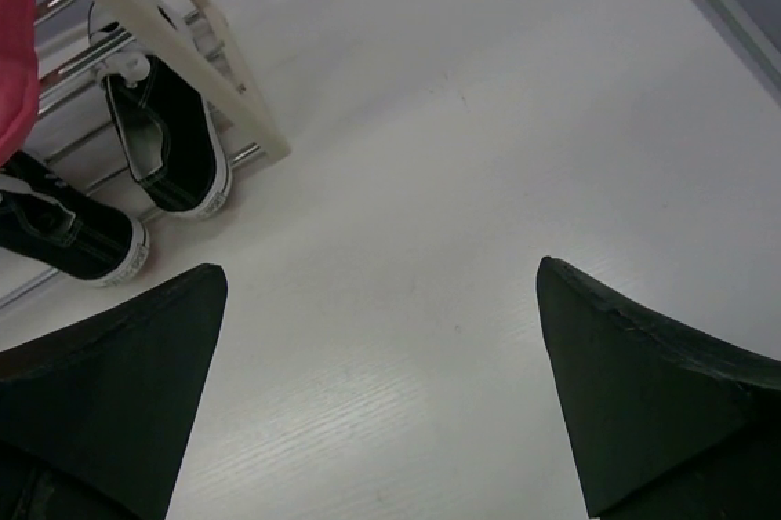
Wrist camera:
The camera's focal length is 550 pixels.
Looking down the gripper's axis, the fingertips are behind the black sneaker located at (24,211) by 7.2 inches.
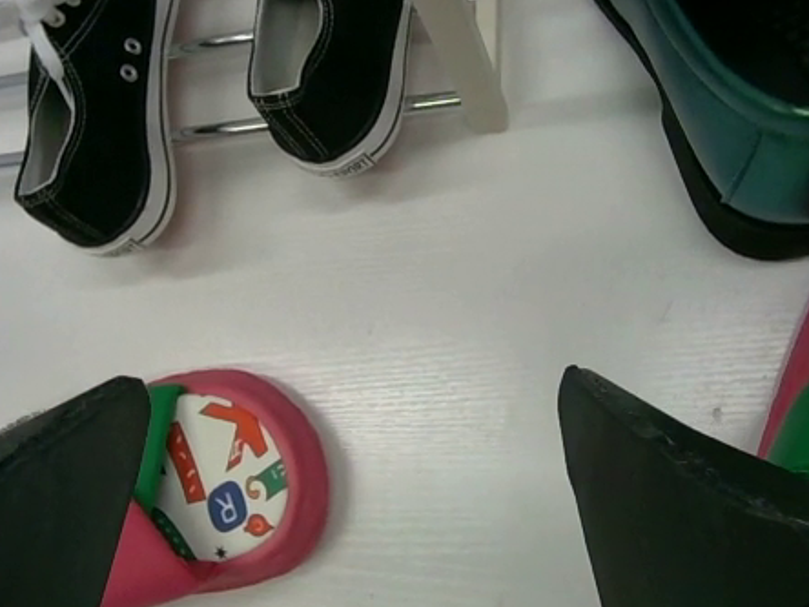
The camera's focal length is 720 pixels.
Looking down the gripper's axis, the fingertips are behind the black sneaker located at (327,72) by 7.4 inches.
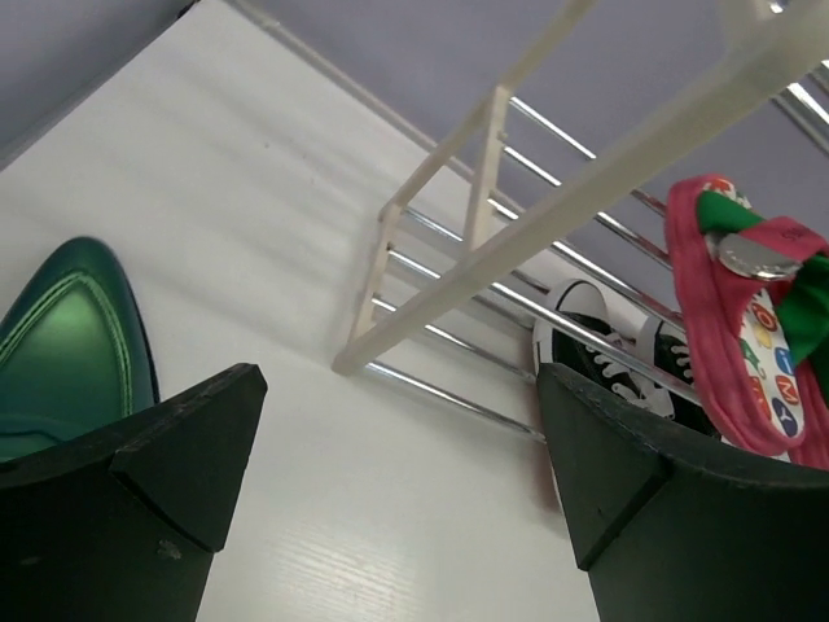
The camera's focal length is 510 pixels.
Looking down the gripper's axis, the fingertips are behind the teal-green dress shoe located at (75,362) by 3.2 inches.
